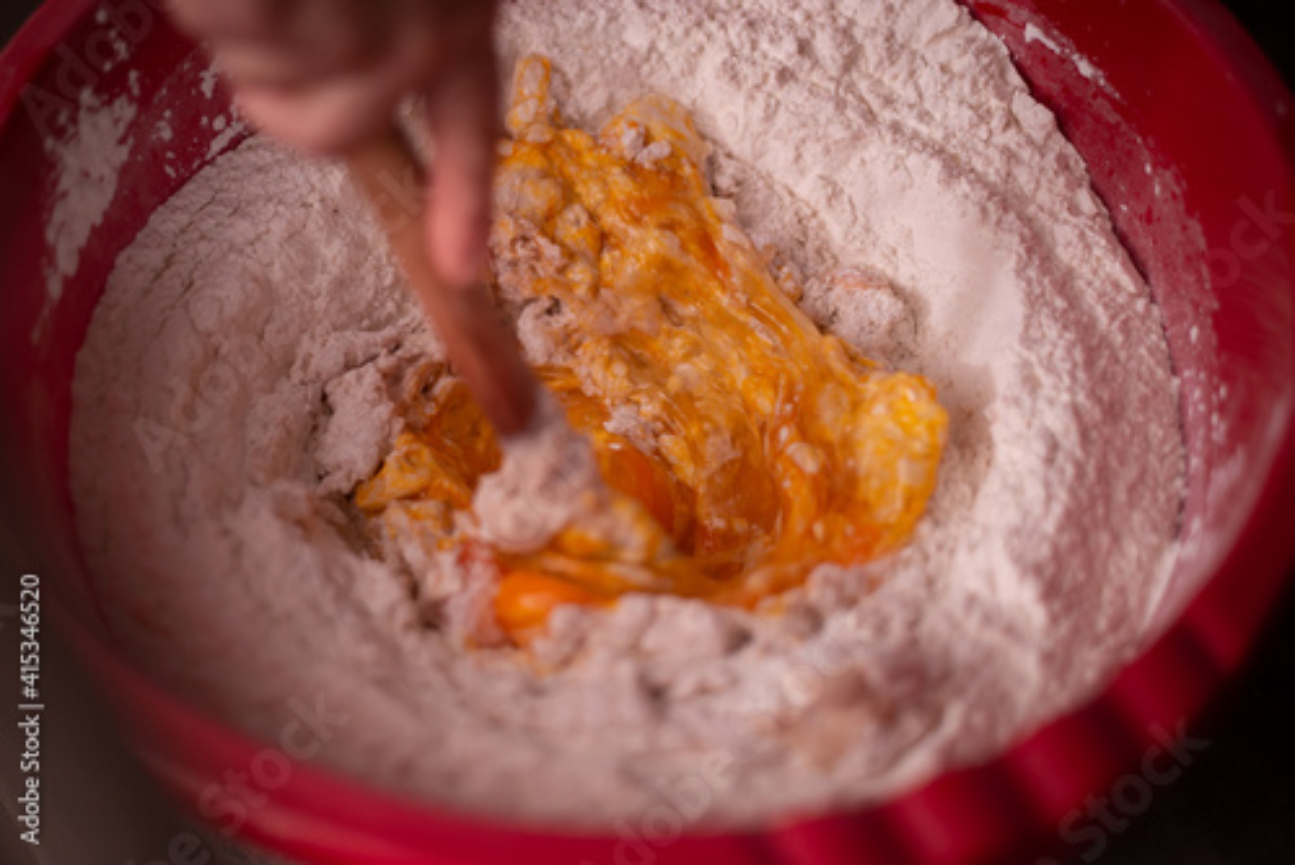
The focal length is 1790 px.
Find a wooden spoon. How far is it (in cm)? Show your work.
Pixel: (441, 301)
Endpoints: (366, 143), (524, 428)
Apparent size = √((524 − 366)² + (428 − 143)²) = 326 px
Actual size ≈ 8.5 cm
Distance from the camera = focal length × actual size / apparent size = 1790 × 8.5 / 326 = 46.7 cm
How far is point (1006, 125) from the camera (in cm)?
60.7
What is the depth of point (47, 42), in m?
0.551
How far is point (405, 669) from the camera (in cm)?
49.7
